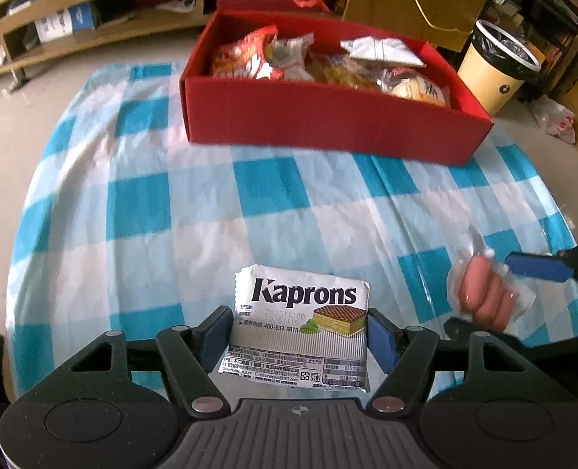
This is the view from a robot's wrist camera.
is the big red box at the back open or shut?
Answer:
open at the top
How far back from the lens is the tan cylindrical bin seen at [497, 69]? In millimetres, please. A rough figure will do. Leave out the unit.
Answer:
661
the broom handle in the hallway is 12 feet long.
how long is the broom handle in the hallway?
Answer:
the broom handle in the hallway is 12 feet long.
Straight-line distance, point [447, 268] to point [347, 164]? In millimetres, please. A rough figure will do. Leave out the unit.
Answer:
128
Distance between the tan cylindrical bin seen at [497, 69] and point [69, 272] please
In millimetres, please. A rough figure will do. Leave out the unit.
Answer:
1061
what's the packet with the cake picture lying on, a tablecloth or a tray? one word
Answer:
tablecloth
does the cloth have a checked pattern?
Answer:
yes, it does
